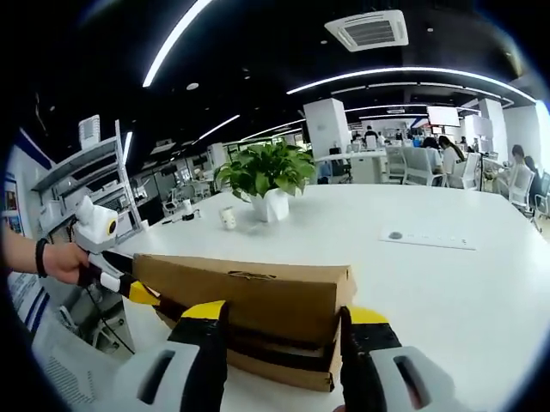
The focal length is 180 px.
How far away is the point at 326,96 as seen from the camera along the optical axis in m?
4.38

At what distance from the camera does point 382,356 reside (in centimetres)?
4.9

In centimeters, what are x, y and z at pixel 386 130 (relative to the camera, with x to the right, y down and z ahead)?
(357.4, -319.8, 502.1)

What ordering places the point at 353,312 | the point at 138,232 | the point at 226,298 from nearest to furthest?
the point at 353,312
the point at 226,298
the point at 138,232

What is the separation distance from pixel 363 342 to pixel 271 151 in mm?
626

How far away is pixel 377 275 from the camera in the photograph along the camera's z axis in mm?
315

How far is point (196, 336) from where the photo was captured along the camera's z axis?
67 mm

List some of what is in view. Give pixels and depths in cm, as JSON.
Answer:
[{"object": "box", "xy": [258, 300], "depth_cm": 10.7}, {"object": "flat paper", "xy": [428, 239], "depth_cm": 36.1}]

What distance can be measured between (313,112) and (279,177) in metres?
5.25

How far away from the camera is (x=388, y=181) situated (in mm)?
2683

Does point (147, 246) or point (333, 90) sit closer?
point (147, 246)

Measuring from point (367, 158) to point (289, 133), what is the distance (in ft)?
12.16

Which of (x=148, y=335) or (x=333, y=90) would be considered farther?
(x=333, y=90)

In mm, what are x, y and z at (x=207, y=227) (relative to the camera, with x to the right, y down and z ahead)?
(-371, 27, 830)

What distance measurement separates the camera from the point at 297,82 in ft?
10.85

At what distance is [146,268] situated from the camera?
18.1 cm

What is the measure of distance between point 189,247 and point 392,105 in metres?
6.69

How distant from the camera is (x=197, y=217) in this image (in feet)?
3.45
